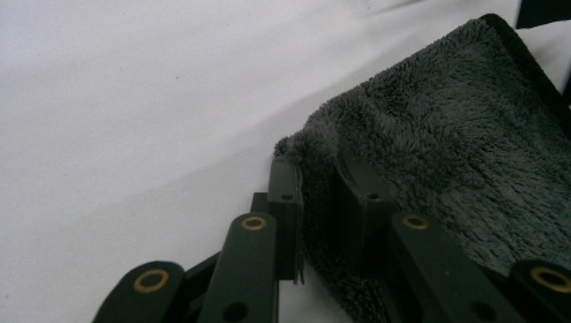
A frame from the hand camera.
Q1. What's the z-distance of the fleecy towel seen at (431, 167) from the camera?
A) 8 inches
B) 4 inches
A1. B

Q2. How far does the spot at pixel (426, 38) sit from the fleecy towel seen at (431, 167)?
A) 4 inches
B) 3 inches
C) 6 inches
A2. A

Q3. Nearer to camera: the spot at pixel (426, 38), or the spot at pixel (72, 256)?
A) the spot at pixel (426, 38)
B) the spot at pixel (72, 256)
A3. B

